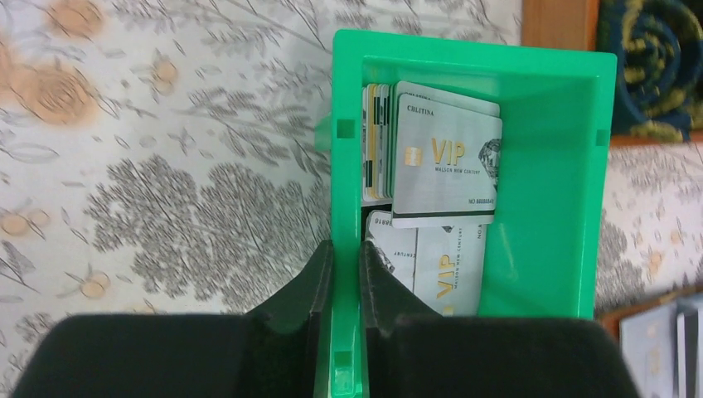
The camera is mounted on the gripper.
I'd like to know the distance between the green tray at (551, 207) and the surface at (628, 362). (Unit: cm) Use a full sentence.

A string stretched from the green tray at (551, 207) to the surface at (628, 362) would measure 18.2 cm.

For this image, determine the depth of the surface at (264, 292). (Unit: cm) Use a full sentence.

The distance between the lens and the surface at (264, 292) is 20.6 cm.

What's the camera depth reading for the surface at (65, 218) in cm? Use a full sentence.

The distance from the camera to the surface at (65, 218) comes out to 17.9 cm.

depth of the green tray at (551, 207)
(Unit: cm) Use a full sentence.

The range from the camera to the green tray at (551, 207) is 17.2 cm.

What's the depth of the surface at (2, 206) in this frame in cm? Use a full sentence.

Along the camera's viewing axis, the surface at (2, 206) is 17.2 cm out.

